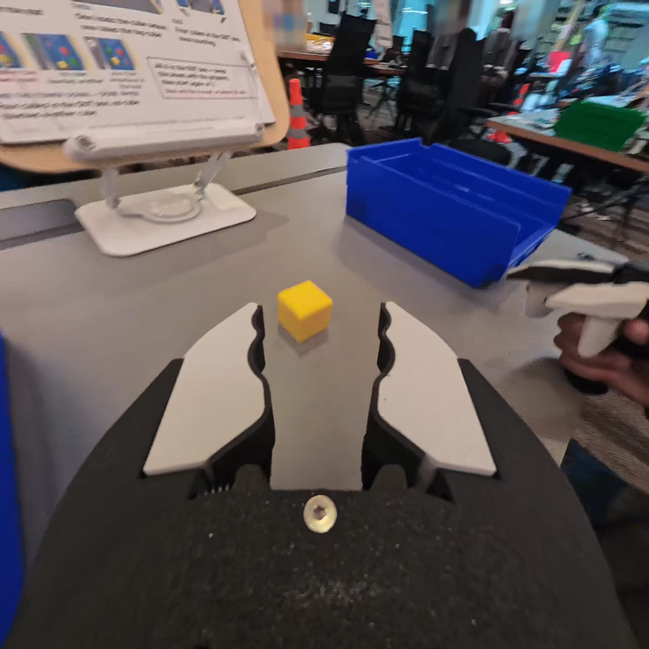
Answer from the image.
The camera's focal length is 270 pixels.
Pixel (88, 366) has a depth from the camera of 9.5 in.
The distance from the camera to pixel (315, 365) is 10.6 in.
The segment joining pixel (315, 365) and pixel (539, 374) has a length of 9.4 in.
